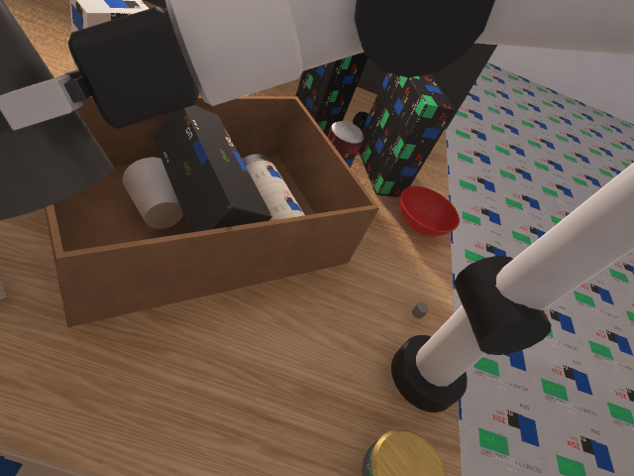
the camera and the surface at (x=315, y=193) less than 30cm apart? no
What depth would a depth sensor at the camera report for the cup at (x=153, y=192), in cm? Digits only. 56.7
Is the surface at (x=155, y=299) nearer to the camera than the box at (x=402, y=131), or the other way round? surface at (x=155, y=299)
Between the surface at (x=229, y=21) and the surface at (x=192, y=273), what's closest to the camera? surface at (x=229, y=21)
Farther one, the surface at (x=19, y=238) or the bowl at (x=428, y=211)? bowl at (x=428, y=211)
